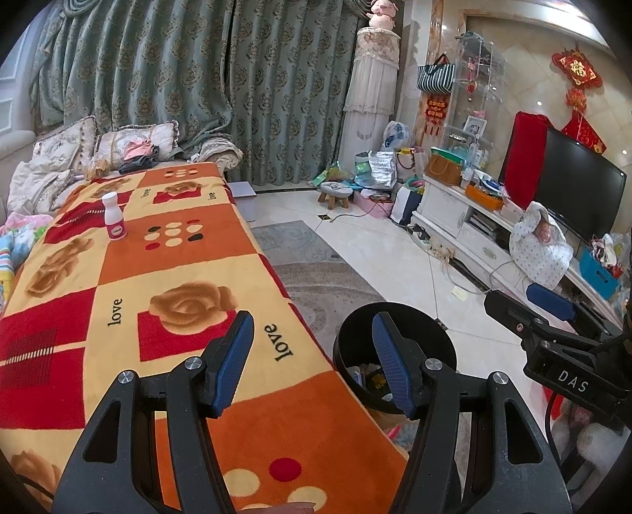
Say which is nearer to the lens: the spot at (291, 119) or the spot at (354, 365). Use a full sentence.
Out of the spot at (291, 119) and the spot at (354, 365), closest to the camera is the spot at (354, 365).
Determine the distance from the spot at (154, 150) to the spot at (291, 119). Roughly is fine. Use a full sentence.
Going straight from the spot at (154, 150) to the spot at (291, 119) covers 131 cm.
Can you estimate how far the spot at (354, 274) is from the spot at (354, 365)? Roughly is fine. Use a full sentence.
The distance of the spot at (354, 365) from the spot at (354, 274) is about 83 cm.
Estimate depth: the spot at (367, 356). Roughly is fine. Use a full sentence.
In camera coordinates, the spot at (367, 356) has a depth of 47 cm.
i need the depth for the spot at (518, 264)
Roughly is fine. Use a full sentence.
The camera sees the spot at (518, 264) at a depth of 104 cm.
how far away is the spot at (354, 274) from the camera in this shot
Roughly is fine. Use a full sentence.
Judging by eye, the spot at (354, 274) is 127 cm from the camera.
